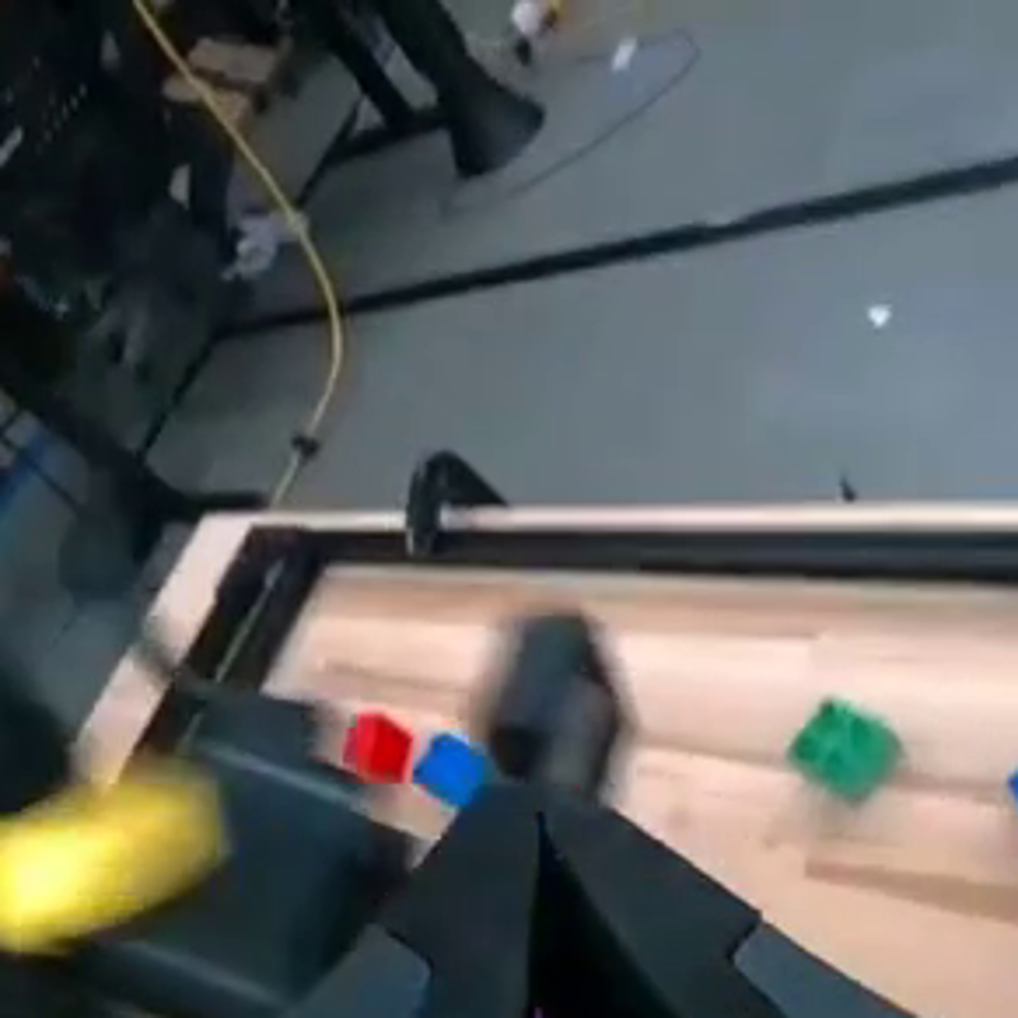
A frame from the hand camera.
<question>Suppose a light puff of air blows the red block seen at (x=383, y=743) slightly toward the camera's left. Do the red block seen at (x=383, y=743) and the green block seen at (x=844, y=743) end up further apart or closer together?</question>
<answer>further apart</answer>
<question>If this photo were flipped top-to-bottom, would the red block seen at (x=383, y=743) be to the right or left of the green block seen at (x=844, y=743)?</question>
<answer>left</answer>
